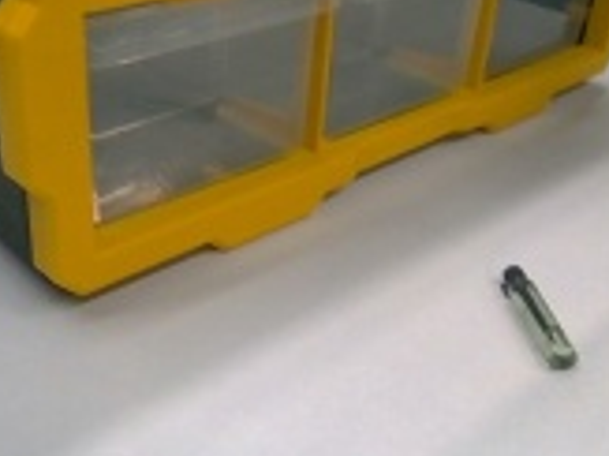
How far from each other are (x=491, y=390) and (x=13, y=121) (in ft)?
0.578

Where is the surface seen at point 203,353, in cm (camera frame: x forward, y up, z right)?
(27.7, -4.3, -3.5)

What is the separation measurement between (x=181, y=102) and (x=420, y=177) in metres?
0.144

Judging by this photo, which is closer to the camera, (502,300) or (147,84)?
(147,84)

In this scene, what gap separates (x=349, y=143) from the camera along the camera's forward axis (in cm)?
37.5

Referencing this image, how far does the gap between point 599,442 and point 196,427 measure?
122 millimetres

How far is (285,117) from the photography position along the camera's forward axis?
1.131 feet

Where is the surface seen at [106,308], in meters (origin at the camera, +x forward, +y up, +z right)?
(0.293, -0.029, -0.073)

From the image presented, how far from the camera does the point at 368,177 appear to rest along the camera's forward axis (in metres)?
0.397

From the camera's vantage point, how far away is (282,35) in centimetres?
32.0

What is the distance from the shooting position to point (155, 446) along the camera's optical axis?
0.787 ft

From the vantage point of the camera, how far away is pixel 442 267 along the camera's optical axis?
336 mm

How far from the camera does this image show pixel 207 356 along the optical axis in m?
0.276

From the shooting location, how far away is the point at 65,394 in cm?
25.3

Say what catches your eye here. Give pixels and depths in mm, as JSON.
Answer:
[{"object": "cylinder", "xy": [539, 312], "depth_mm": 304}]

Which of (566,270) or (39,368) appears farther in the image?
(566,270)

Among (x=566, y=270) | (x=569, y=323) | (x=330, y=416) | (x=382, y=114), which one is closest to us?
(x=330, y=416)

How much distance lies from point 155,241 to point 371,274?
0.087 metres
